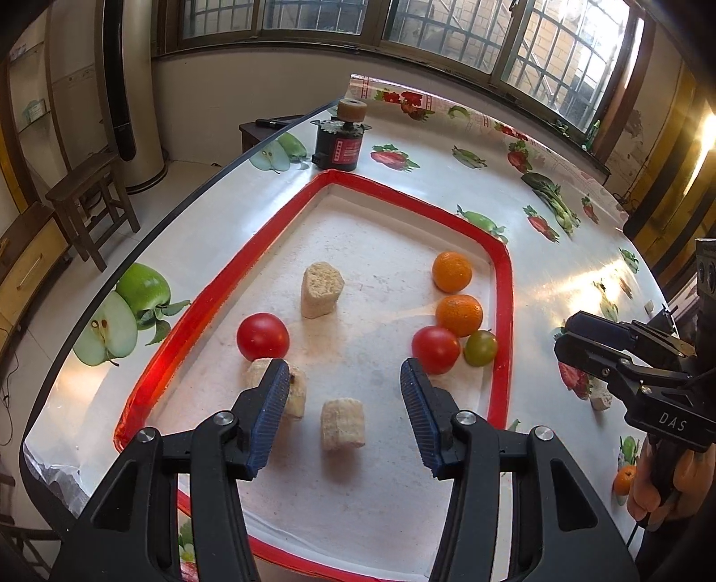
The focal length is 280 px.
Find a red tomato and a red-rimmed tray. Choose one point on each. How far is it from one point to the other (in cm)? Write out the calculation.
Red tomato: pixel (262, 336), depth ≈ 15.1 cm
Red-rimmed tray: pixel (185, 336), depth ≈ 14.7 cm
Difference in the image plane ≈ 5.0 cm
Depth difference = 15.1 − 14.7 = 0.4 cm
Straight-line distance = √(difference in the image plane² + depth difference²) = √(5.0² + 0.4²) = 5.0 cm
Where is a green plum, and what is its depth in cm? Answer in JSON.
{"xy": [481, 348], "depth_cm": 18.0}
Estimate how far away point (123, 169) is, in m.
1.205
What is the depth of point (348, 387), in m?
0.168
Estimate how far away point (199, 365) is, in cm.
15.8
